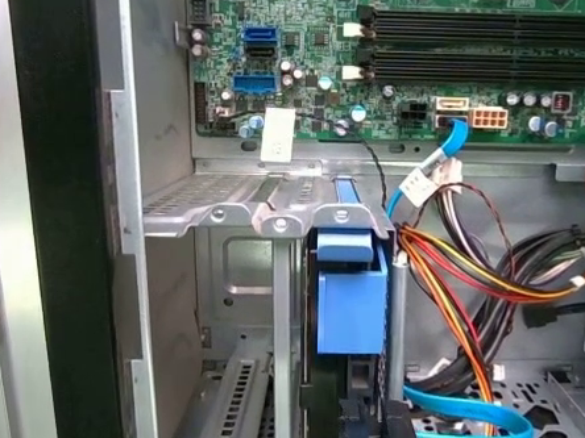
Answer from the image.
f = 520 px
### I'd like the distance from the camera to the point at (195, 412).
Somewhere near 27.4 centimetres.

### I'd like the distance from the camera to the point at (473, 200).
Somewhere near 29.9 centimetres.

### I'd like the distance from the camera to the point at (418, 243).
Somewhere near 25.4 centimetres.

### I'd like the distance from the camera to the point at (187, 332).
Somewhere near 28.5 centimetres.

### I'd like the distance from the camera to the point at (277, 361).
Somewhere near 16.8 centimetres.

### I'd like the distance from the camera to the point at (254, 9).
Somewhere near 27.5 centimetres.

